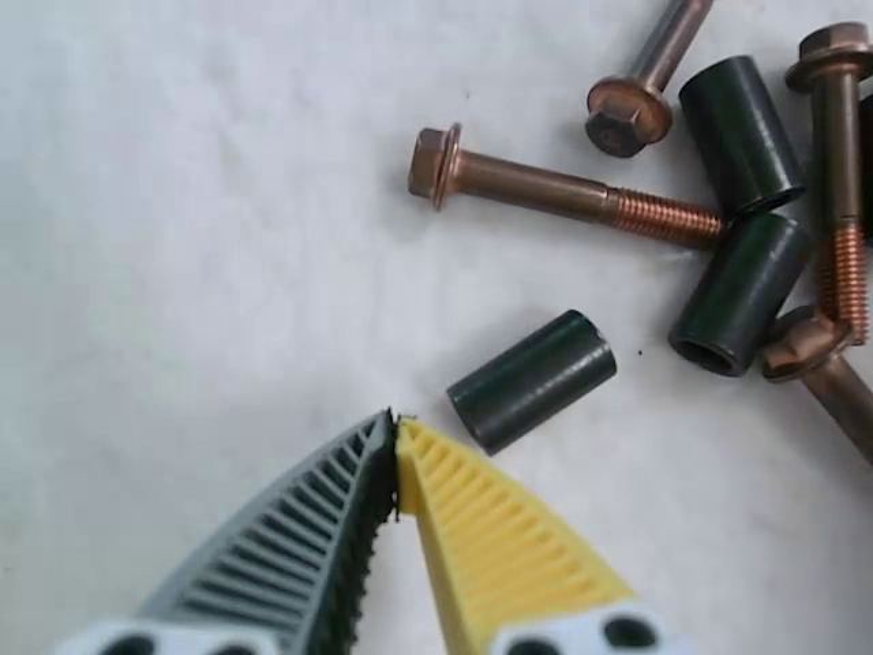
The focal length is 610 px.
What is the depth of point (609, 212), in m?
0.146
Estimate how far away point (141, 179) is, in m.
0.160
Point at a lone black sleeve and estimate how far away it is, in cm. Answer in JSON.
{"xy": [531, 380], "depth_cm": 13.6}
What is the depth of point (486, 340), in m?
0.146
